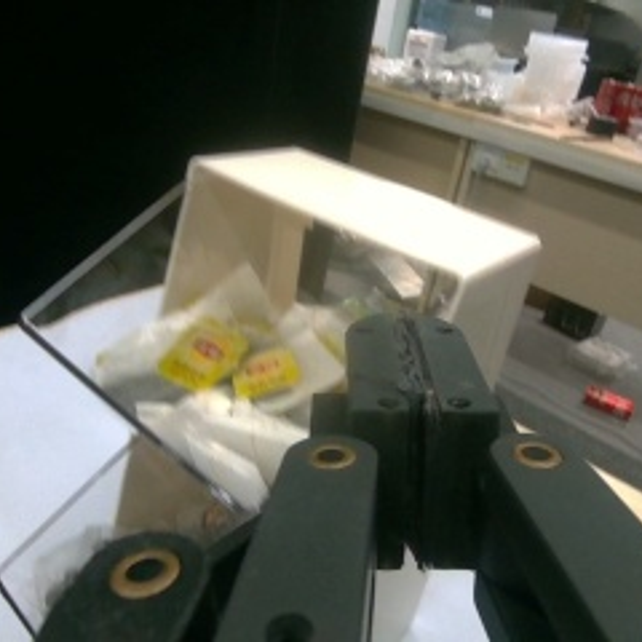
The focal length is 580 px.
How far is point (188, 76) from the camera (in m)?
1.11
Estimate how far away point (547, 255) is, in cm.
158.6
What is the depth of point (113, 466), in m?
0.28
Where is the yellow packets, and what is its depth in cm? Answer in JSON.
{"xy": [231, 362], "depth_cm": 24.4}
